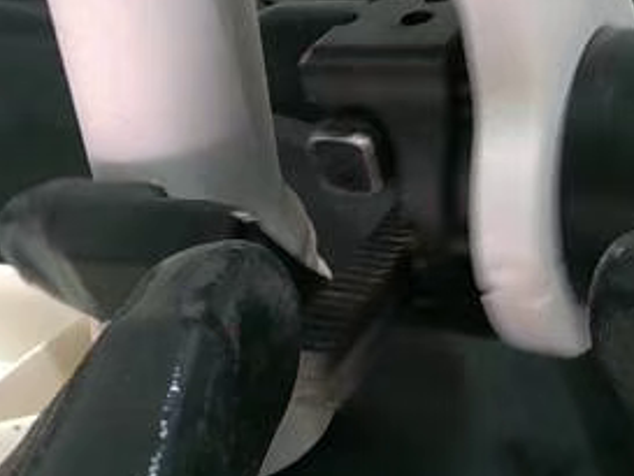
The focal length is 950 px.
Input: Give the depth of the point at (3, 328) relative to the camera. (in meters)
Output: About 0.190 meters from the camera.
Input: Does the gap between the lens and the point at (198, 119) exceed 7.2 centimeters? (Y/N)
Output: Y
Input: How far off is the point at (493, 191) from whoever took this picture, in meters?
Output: Its depth is about 0.131 meters.
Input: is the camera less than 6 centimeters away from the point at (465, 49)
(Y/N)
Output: N
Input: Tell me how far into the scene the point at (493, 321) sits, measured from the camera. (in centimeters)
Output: The depth is 14.6 centimeters.
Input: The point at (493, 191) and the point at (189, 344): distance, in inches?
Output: Close to 2.7 inches.
